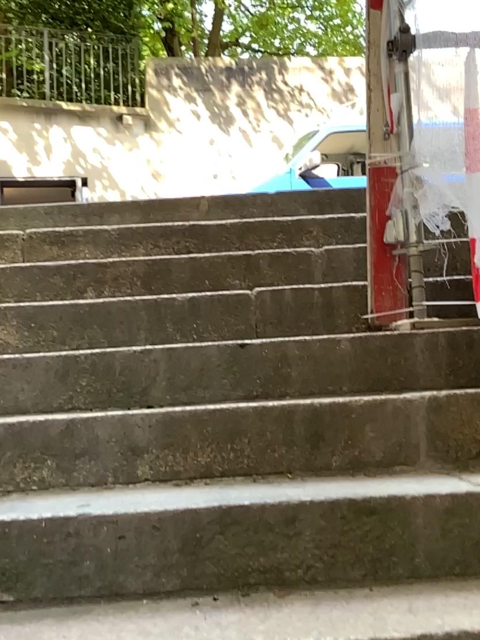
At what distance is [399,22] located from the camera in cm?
278

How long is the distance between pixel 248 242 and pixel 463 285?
890 mm

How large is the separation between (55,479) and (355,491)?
70 centimetres

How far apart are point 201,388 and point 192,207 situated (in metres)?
1.54

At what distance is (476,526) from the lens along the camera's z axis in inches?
72.7

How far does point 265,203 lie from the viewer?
12.7 ft

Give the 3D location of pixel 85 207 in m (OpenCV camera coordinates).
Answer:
(-0.66, -0.47, 3.88)

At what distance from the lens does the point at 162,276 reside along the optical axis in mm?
3192

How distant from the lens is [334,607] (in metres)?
1.64

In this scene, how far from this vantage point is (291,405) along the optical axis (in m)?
2.29

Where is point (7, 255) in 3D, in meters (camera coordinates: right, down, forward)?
(-0.85, -0.24, 3.37)

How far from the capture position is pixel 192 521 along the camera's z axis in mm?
1844

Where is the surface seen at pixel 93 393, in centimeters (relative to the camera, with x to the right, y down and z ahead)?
(-39, 19, 245)

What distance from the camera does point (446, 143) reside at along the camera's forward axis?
245 centimetres

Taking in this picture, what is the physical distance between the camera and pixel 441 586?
1.76m
